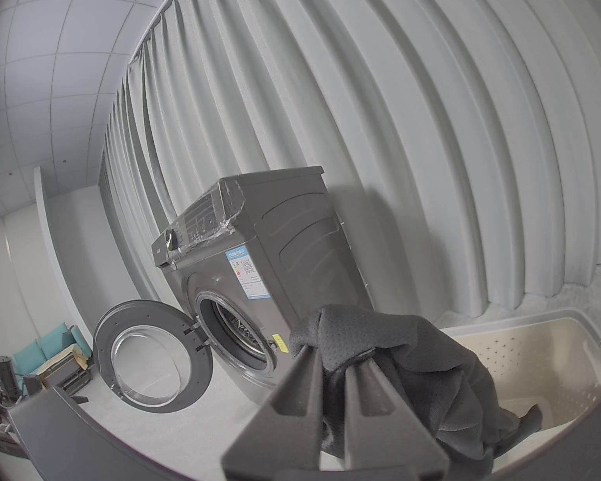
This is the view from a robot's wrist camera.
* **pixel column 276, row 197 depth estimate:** 45.7 cm
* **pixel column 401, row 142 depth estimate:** 68.4 cm
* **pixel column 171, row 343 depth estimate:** 63.3 cm
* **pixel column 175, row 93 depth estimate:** 110.7 cm
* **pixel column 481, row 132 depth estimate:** 46.1 cm
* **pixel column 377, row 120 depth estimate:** 65.7 cm
